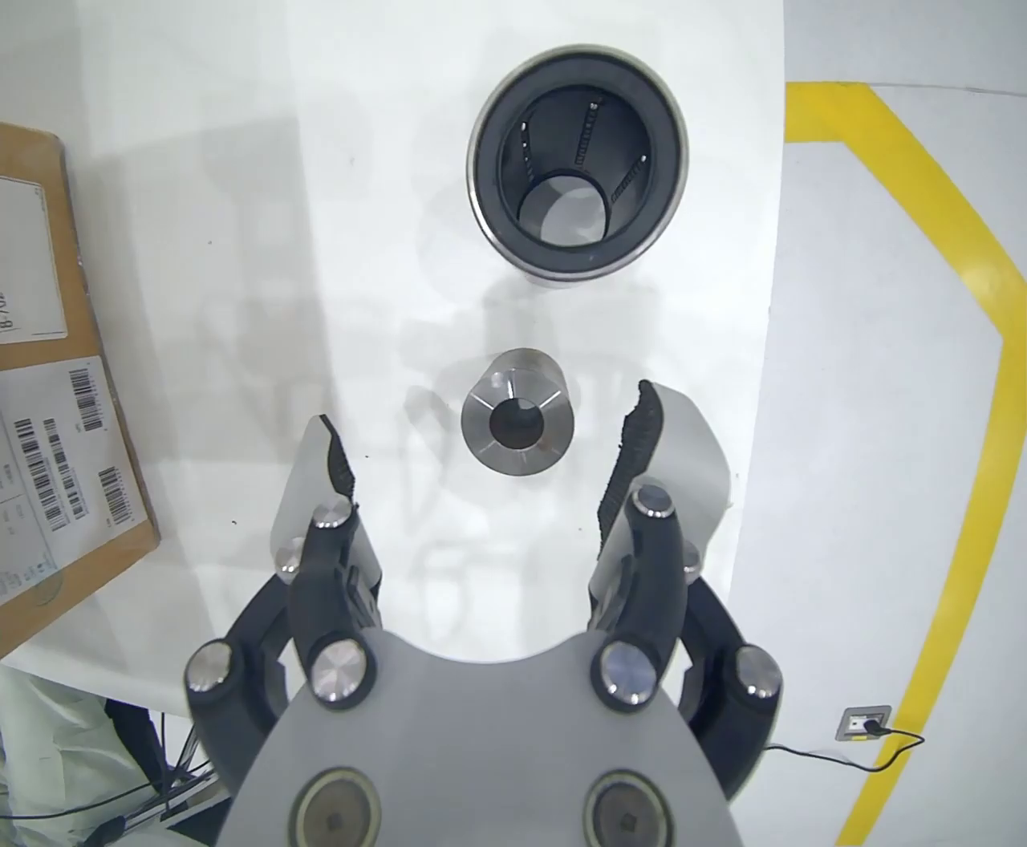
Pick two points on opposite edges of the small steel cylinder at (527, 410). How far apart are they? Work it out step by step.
Actual size ≈ 3.6 cm
Edges: (461, 427), (568, 400)
Apparent size = √((568 − 461)² + (427 − 400)²) = 110 px
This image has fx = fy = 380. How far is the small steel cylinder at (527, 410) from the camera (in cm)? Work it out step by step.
Depth = focal length × actual size / apparent size = 380 × 3.6 / 110 = 12.4 cm
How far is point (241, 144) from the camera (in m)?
0.159
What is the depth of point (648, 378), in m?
0.163
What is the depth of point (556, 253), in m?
0.090
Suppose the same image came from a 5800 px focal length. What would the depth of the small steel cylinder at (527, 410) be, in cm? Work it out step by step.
Depth = focal length × actual size / apparent size = 5800 × 3.6 / 110 = 189.8 cm
